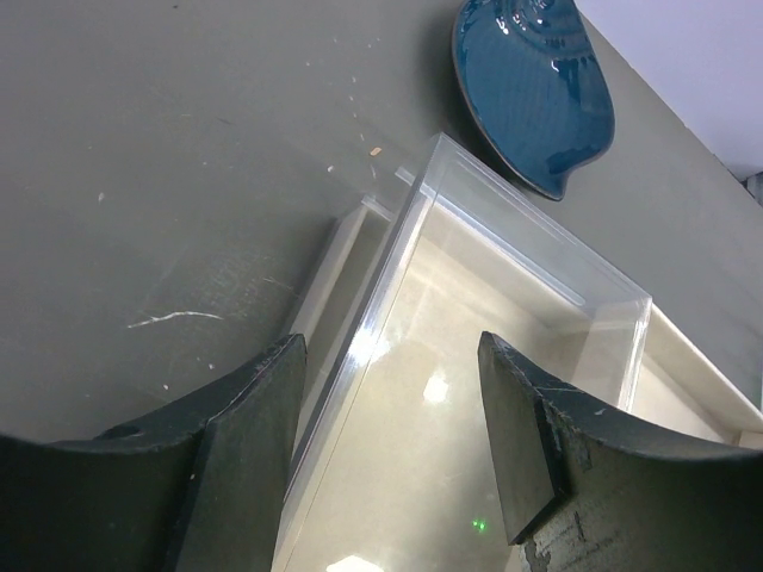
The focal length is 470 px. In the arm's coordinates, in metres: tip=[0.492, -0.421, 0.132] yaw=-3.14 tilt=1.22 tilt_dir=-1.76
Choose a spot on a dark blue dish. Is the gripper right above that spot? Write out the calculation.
Dark blue dish: at (531, 78)
Where the gripper would land: (344, 362)
Offset right in the image ≈ 0.169 m
Offset up in the image ≈ 0.241 m
Image right, in the arm's axes = (cos(yaw), sin(yaw)) = (cos(-3.14), sin(-3.14)) = (-1.000, -0.002)
Image up, in the arm's axes = (-sin(yaw), cos(yaw)) = (0.002, -1.000)
Move = offset right × image right + offset up × image up = 0.169 × (-1.000, -0.002) + 0.241 × (0.002, -1.000) = (-0.169, -0.241) m
Target = tip + move = (0.492, -0.421) + (-0.169, -0.241) = (0.323, -0.662) m
Distance to move = √((-0.169)² + (-0.241)²) = 0.294 m
Lined up (within 0.02 m)? 0.294 ≥ 0.02, so no
